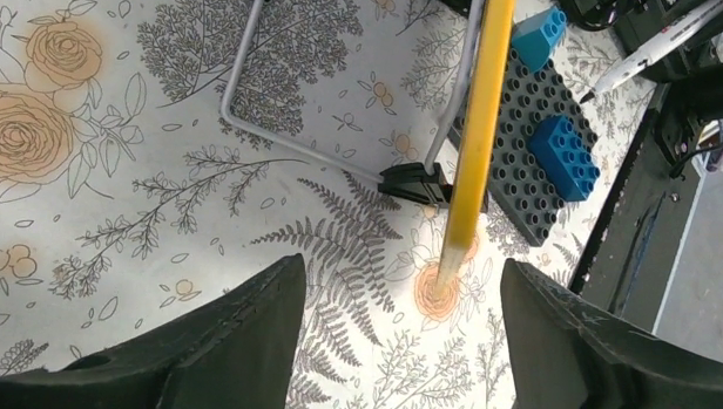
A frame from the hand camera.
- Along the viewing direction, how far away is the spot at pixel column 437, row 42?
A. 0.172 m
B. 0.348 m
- B.
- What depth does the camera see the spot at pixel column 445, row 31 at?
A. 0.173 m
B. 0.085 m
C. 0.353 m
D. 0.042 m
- C.
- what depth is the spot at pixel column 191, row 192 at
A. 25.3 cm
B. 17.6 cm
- A.
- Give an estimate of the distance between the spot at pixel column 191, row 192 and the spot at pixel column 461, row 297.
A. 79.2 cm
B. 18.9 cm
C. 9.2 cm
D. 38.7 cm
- B.
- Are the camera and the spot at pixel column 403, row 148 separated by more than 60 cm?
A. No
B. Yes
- A.
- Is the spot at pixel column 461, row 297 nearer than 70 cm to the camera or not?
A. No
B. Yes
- B.
